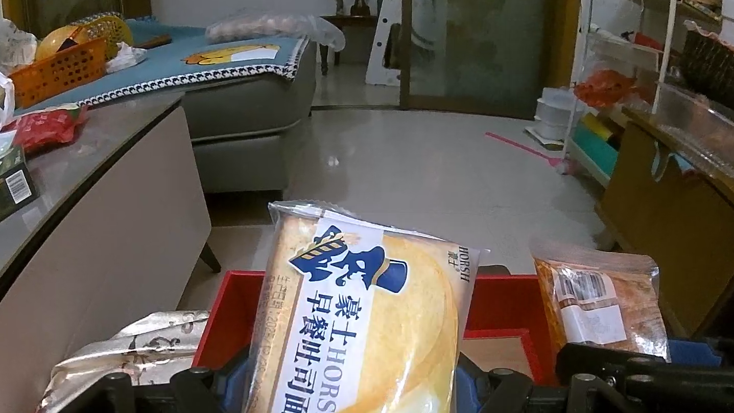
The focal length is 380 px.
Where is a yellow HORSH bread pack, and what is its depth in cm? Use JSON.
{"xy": [362, 342], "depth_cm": 12.7}
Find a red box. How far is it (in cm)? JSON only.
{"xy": [495, 311], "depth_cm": 31.5}
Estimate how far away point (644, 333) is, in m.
0.134
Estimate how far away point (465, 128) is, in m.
1.474
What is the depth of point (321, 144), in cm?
132.1
